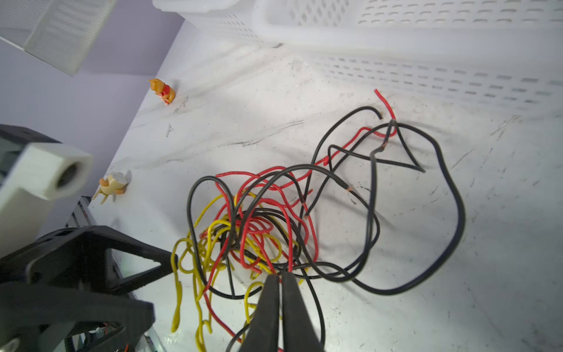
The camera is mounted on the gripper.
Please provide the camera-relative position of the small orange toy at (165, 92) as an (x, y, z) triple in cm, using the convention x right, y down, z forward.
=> (-23.0, -15.0, 40.4)
